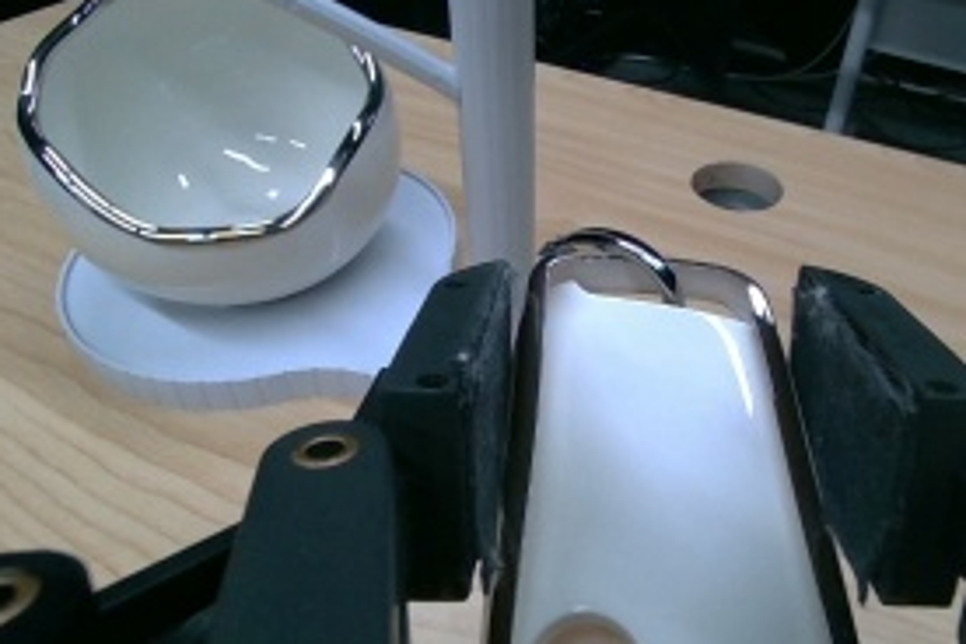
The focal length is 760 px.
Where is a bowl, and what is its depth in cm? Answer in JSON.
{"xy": [208, 117], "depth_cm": 32.9}
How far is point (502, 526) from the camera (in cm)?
8.5
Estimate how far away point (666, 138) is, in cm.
45.3
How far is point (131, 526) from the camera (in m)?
0.249
